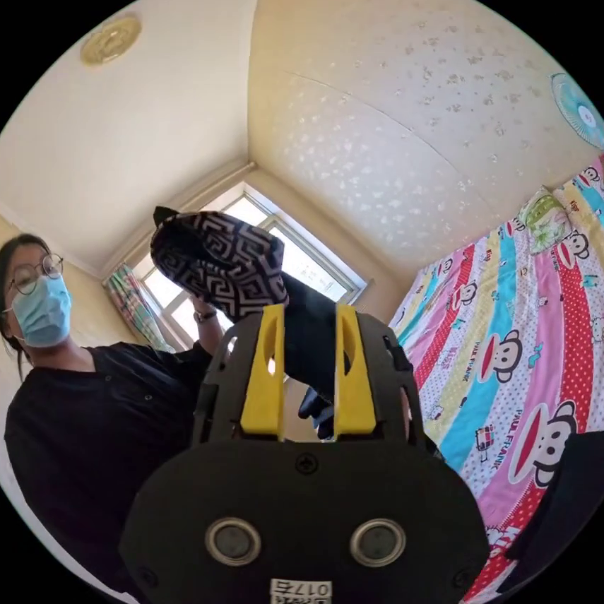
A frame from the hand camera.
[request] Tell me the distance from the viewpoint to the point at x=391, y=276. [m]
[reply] Looks like 2.06 metres.
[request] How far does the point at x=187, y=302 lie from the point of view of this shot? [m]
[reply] Close to 1.93 metres.
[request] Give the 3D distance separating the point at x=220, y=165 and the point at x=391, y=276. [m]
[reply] My estimate is 2.49 metres.
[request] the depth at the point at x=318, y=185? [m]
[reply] Estimated at 1.91 metres.
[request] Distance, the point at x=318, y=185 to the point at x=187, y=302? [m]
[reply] About 1.88 metres.
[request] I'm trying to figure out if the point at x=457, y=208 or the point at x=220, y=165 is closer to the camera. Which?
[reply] The point at x=457, y=208, I think.
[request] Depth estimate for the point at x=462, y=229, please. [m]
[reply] It's 1.11 metres away.
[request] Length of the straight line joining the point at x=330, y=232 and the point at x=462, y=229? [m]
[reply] I get 1.37 metres.
